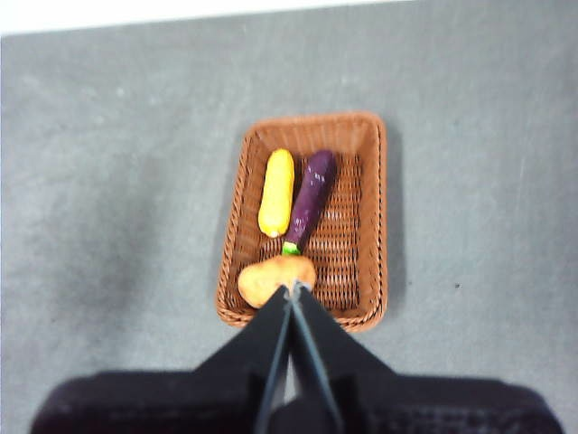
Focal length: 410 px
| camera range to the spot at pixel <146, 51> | 78.5 cm. |
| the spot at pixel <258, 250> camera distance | 53.6 cm. |
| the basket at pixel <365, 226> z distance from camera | 50.5 cm. |
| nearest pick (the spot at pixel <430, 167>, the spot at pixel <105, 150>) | The spot at pixel <430, 167>. |
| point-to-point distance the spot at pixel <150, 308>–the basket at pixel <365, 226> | 30.3 cm. |
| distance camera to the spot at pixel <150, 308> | 54.3 cm. |
